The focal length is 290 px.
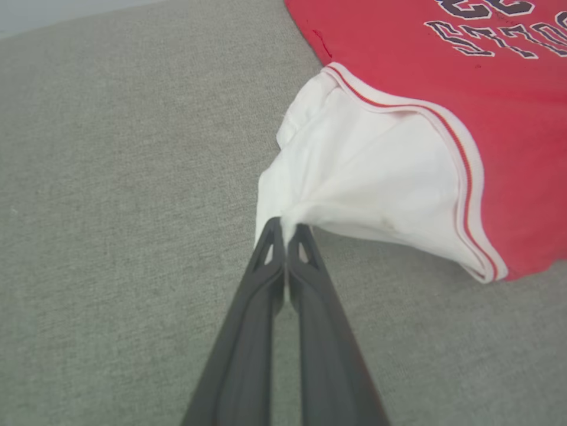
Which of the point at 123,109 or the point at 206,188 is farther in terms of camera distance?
the point at 123,109

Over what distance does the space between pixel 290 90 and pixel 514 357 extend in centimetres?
20.5

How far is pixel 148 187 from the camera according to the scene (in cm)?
17.5

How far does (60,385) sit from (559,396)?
232mm

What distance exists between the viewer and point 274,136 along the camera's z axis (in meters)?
0.187

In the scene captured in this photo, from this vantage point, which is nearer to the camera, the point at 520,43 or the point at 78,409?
the point at 78,409

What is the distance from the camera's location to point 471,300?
140 mm

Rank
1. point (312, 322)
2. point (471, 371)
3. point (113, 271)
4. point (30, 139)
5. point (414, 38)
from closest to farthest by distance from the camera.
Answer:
point (312, 322) → point (471, 371) → point (113, 271) → point (30, 139) → point (414, 38)

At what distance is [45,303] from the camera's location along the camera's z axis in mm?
150

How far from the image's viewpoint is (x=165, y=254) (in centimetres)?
15.6

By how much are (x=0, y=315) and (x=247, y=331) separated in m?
0.163

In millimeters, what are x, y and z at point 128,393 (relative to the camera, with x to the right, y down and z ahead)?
(-69, 80, 131)

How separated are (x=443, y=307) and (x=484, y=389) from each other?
3.9 cm

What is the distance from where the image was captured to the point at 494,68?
0.200m

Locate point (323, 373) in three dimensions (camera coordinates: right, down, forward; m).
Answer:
(0.008, 0.032, 0.057)

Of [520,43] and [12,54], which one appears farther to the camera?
[12,54]

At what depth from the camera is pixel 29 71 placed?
25.2 cm

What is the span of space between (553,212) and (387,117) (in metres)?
0.100

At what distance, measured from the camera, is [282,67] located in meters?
0.220

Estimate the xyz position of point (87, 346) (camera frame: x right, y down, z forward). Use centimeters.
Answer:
(-9.2, 6.3, 14.0)

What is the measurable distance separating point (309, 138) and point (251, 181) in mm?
46

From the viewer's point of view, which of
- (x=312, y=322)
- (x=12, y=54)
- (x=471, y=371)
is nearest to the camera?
(x=312, y=322)

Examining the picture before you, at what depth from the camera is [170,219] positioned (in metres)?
0.165
